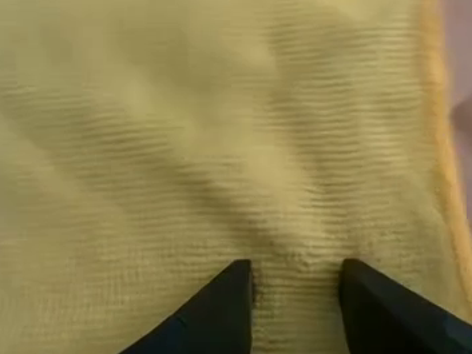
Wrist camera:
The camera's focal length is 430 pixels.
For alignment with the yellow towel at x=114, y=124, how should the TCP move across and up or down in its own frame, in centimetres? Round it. 5 centimetres to the left; 4 centimetres up.
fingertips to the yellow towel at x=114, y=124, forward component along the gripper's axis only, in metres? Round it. Approx. 0.02 metres.
